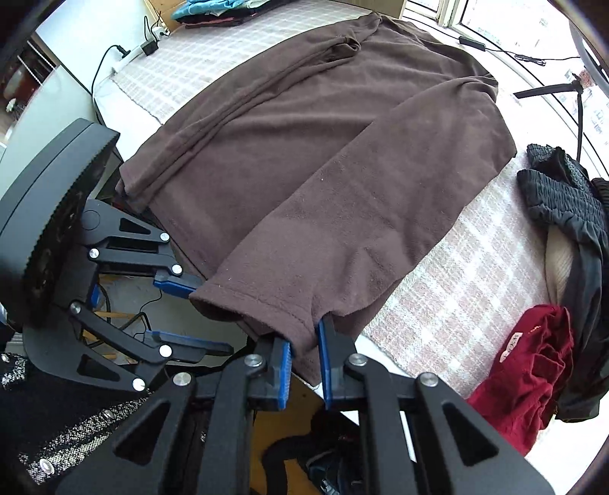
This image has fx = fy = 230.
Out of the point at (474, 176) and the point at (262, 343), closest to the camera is the point at (262, 343).
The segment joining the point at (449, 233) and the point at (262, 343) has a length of 20.1 cm.
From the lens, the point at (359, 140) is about 20.5 cm away.
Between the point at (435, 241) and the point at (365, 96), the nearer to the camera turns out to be the point at (435, 241).
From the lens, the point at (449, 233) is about 19.8 cm away.
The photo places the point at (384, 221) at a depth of 19.0 cm.
